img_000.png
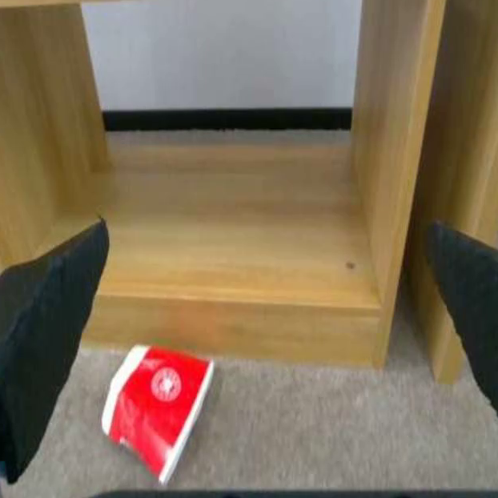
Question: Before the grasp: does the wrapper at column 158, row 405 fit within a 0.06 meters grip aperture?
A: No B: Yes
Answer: A

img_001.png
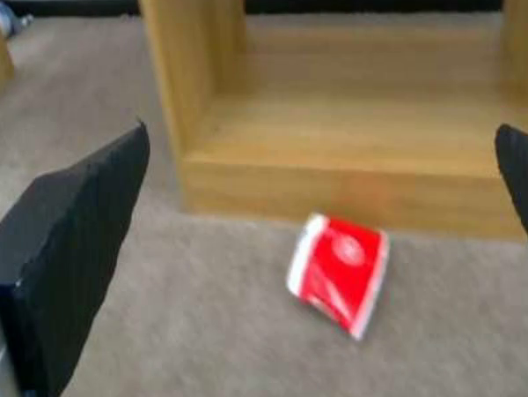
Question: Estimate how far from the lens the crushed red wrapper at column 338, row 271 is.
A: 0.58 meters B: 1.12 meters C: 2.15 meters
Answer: A

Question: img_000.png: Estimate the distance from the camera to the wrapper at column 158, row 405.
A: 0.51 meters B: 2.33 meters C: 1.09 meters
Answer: A

